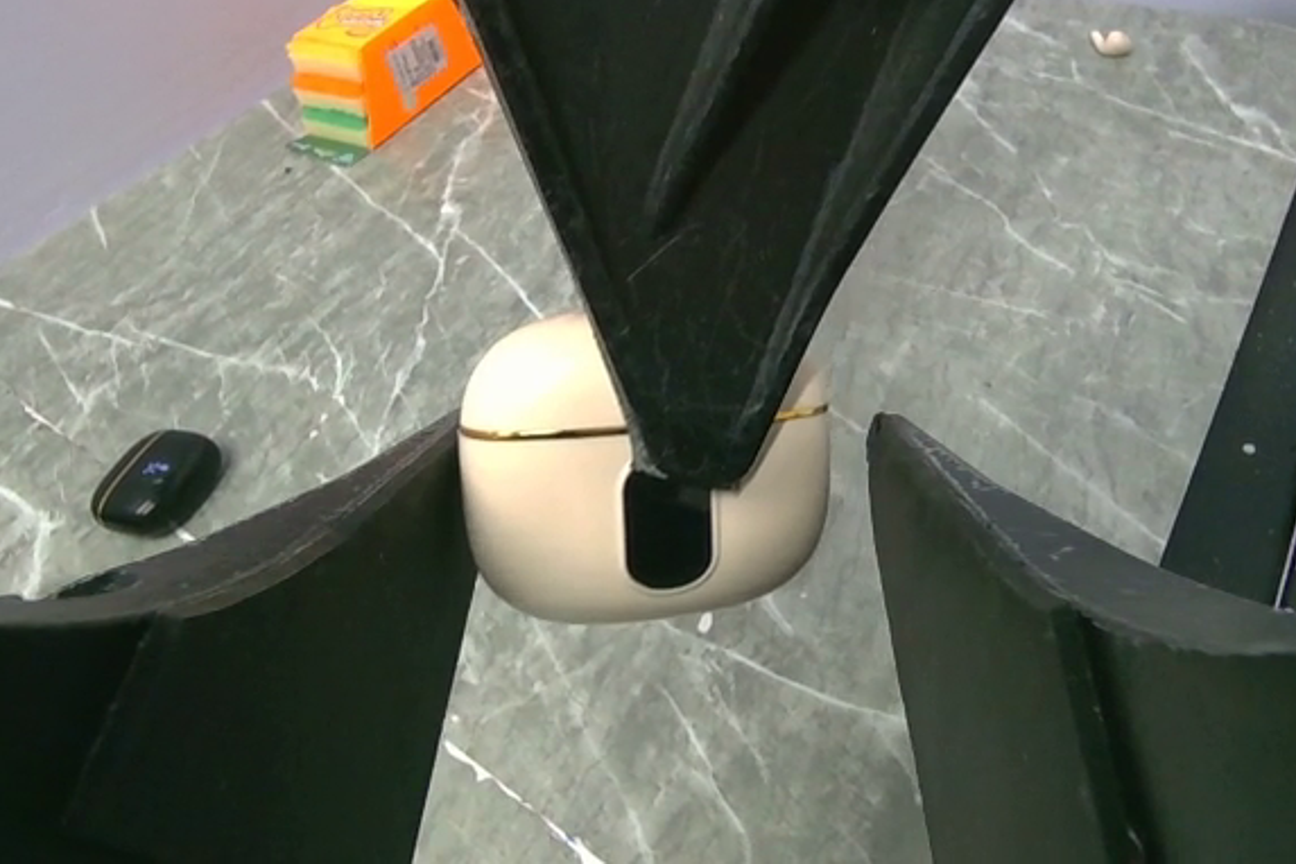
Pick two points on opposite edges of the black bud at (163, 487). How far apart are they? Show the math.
Real span ≈ 4.4 cm
Edges: (127, 451), (191, 515)
Span in the image = √((191 − 127)² + (515 − 451)²) = 91 px
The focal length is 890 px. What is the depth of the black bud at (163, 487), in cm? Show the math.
Depth = focal length × real span / span in the image = 890 × 4.4 / 91 = 43.0 cm
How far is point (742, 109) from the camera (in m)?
0.102
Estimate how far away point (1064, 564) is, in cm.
8.5
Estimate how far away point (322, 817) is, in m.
0.088
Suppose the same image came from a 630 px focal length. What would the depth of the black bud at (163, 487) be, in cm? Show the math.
Depth = focal length × real span / span in the image = 630 × 4.4 / 91 = 30.5 cm
